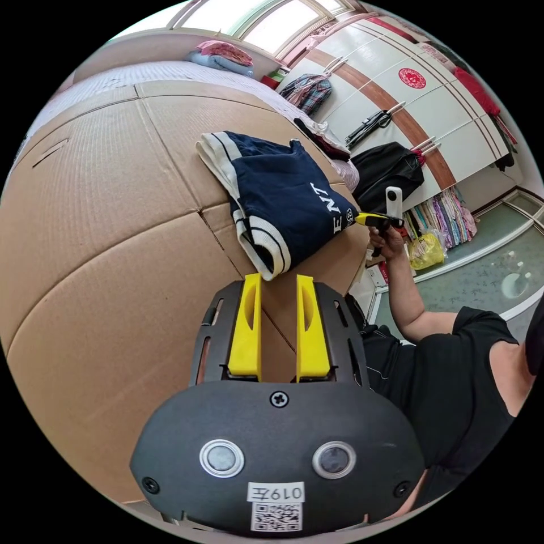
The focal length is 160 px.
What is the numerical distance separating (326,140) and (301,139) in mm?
220

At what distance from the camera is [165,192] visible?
17.0 cm

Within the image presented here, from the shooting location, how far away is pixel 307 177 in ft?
0.95

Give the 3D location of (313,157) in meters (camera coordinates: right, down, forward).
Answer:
(0.148, -0.465, 0.509)

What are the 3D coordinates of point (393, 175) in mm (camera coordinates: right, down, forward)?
(1269, -1090, 1220)

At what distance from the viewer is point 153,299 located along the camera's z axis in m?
0.14

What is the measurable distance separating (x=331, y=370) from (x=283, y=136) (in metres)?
0.66

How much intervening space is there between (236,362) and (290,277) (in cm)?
19.5

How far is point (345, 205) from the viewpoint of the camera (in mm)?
331

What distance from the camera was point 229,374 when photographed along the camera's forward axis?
6.3cm

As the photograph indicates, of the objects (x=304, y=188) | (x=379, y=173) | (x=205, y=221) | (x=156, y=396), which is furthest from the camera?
(x=379, y=173)

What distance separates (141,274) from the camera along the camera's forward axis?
0.436ft

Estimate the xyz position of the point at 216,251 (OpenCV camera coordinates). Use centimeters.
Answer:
(-7.4, -3.2, 19.2)

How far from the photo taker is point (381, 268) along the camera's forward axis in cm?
189.2

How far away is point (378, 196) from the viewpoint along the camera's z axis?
4.628ft

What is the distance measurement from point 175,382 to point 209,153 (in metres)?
0.32

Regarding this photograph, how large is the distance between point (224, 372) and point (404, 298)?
1.837 feet

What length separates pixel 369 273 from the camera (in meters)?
2.02

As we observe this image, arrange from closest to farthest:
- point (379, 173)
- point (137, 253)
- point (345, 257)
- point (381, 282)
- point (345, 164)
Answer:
point (137, 253)
point (345, 257)
point (345, 164)
point (379, 173)
point (381, 282)

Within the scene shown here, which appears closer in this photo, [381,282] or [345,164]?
[345,164]

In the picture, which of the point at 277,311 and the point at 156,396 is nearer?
the point at 156,396

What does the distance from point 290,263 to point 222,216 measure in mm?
118

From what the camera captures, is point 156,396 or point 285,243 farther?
point 285,243
